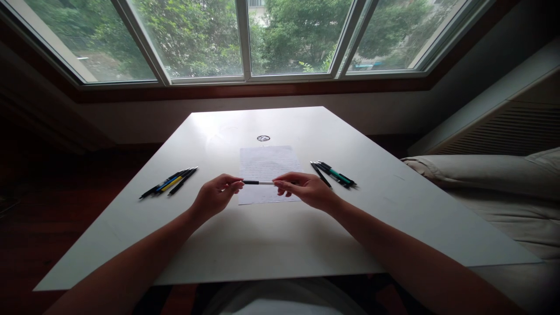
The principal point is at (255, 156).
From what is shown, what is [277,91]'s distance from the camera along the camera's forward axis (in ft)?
4.53

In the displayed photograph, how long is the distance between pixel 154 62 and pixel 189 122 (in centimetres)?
77.2

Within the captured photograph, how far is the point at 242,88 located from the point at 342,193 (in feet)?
4.62

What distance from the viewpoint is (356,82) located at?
1.21m

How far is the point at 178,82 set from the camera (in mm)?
1189

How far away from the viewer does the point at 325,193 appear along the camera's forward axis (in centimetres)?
25.4

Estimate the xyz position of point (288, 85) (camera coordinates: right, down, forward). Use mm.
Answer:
(306, -885, 1276)

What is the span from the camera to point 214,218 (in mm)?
344

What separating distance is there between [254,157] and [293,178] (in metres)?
0.25

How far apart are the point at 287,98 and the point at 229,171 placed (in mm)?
1444

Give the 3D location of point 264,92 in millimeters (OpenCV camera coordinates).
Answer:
(87, -851, 1366)

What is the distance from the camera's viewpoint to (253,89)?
51.22 inches

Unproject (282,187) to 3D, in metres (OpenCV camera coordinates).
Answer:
(0.055, 0.084, 0.283)

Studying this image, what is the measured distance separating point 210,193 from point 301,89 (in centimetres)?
155.4

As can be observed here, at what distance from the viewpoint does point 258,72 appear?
253.92 inches

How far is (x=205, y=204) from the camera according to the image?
27.5 cm

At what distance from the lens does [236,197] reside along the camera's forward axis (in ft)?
1.23
